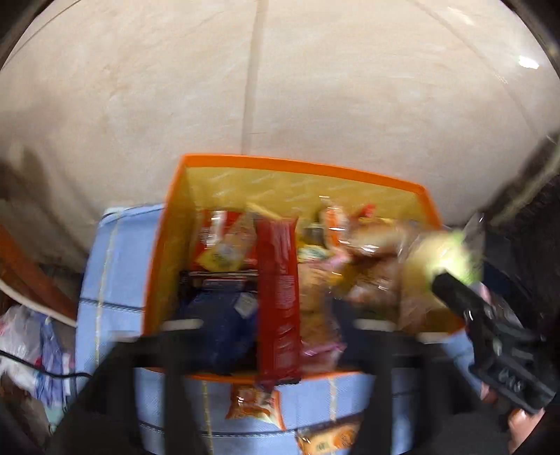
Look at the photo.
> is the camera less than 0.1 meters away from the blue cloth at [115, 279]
no
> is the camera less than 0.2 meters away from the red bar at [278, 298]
yes
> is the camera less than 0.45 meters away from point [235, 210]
yes
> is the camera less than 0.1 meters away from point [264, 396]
no
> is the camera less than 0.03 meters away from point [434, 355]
no
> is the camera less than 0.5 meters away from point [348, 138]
yes
